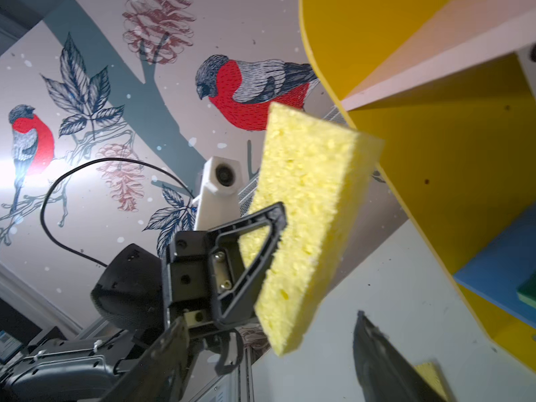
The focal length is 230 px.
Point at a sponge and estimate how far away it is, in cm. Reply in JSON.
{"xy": [320, 158], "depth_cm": 9.9}
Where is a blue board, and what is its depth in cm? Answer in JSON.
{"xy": [519, 252], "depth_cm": 27.2}
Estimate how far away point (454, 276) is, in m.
0.30
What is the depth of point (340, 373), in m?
0.46
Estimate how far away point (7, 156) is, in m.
0.54
